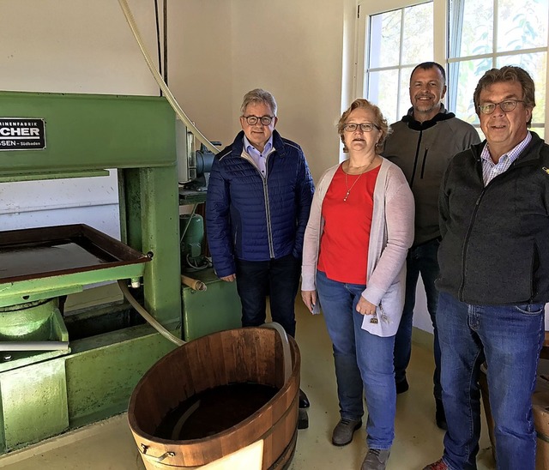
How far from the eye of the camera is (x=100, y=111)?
1879 millimetres

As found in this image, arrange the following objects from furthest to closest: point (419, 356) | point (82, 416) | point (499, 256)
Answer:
point (419, 356) → point (82, 416) → point (499, 256)

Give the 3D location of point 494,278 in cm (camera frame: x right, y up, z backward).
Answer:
(64, -13, -146)

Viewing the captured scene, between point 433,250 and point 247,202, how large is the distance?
0.79 metres

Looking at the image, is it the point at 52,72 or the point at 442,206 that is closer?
the point at 442,206

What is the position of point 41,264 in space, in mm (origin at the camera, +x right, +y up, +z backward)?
(-913, -116, -1971)

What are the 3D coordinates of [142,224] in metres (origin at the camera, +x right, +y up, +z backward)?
(-0.59, 0.05, -2.25)

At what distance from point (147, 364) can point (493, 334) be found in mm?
1514

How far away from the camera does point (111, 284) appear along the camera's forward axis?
3955 mm

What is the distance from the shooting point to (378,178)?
5.64 ft

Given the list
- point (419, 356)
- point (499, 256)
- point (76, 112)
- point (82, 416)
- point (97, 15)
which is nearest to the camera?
point (499, 256)

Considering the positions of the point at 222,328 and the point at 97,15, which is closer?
the point at 222,328

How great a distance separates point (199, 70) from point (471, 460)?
323cm

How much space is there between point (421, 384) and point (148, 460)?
1551 mm

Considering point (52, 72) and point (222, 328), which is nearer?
point (222, 328)

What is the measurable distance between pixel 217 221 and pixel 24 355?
3.05 feet

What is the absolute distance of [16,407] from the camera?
1.99 metres

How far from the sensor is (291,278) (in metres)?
2.21

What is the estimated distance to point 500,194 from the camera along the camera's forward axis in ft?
4.72

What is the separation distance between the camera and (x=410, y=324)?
91.9 inches

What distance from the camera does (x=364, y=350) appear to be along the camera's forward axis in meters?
1.82

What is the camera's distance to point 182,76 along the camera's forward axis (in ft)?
12.6

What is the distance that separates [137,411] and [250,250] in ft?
2.54
